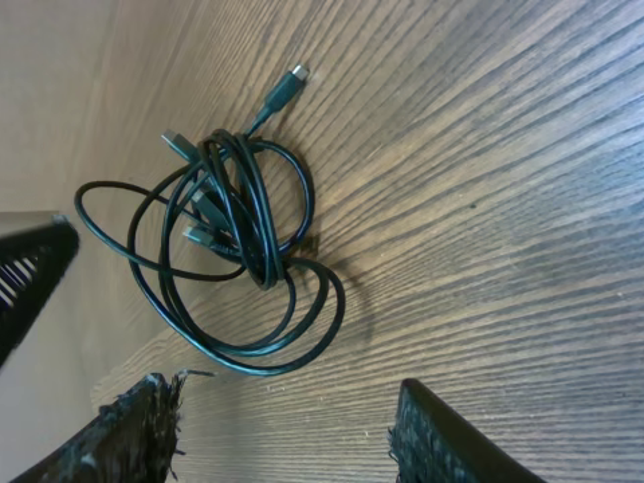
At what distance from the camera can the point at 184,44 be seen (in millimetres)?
367

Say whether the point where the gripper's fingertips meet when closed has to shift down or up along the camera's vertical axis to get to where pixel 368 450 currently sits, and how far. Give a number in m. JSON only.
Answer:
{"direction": "down", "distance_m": 0.083}

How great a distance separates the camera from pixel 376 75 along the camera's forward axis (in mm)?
216

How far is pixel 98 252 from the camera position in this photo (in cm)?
66.7

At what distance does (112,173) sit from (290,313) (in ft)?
1.33

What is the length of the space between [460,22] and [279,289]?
189mm

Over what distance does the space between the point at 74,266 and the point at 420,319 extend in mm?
808

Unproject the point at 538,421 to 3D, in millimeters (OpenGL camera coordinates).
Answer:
(84, -70, -174)

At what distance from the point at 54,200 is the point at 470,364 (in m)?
0.91

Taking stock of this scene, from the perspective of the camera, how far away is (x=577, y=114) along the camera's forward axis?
6.04 inches

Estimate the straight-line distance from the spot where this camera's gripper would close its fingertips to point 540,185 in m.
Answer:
0.12

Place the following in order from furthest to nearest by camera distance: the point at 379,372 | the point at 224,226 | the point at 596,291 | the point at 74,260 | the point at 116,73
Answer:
1. the point at 74,260
2. the point at 116,73
3. the point at 224,226
4. the point at 379,372
5. the point at 596,291

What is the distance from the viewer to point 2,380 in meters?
0.77

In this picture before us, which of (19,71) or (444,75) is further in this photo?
(19,71)

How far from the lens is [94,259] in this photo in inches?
27.07

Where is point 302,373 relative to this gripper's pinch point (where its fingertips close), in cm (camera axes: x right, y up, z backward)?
(-0.6, -5.3, -19.2)

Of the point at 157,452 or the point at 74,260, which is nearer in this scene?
the point at 157,452

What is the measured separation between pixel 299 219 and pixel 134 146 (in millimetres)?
309

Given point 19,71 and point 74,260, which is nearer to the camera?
point 19,71

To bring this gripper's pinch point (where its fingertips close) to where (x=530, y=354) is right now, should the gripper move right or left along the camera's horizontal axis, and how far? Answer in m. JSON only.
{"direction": "right", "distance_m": 0.087}

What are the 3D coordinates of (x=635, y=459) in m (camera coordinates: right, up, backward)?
(0.104, -0.073, -0.152)

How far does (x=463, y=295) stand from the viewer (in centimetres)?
19.3

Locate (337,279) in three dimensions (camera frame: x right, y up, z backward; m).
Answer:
(0.008, -0.021, -0.245)

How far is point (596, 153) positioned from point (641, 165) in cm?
1.3

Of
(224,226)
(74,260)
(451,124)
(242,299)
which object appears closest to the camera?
(451,124)

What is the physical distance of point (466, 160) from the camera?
186 millimetres

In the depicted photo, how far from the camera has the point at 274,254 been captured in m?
0.25
